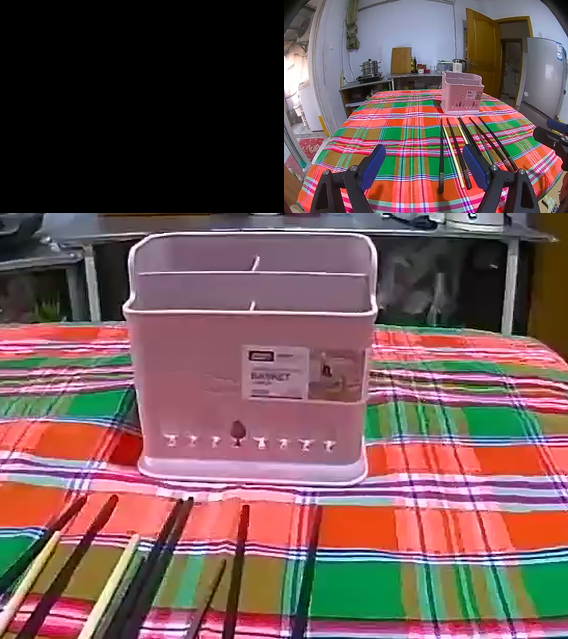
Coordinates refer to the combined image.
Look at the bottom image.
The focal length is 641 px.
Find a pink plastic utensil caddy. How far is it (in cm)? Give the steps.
Location: (252, 358)
Edge pixels: (132, 355), (368, 358)
Span in pixels = sqrt((368 - 132)^2 + (358 - 355)^2) = 236 px
Actual span: about 13.7 cm
Distance from the camera = focal length * actual span / span in pixels = 641 * 13.7 / 236 = 37.2 cm
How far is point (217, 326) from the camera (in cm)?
35.4
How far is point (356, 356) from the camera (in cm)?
35.2
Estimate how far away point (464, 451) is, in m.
0.41
